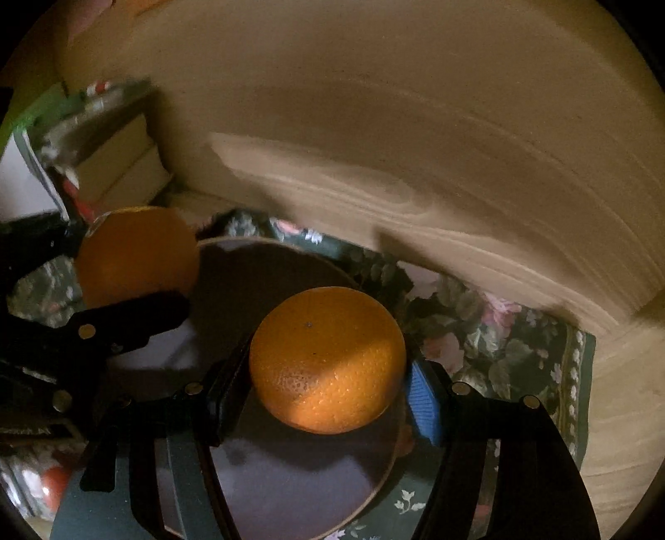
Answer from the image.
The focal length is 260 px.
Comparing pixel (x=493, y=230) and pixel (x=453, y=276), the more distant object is pixel (x=453, y=276).
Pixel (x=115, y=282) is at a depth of 6.8 centimetres.
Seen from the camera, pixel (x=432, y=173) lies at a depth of 13.9 centimetres.
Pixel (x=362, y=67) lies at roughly 10.3 centimetres from the camera.
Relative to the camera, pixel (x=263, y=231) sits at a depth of 19.3 centimetres.
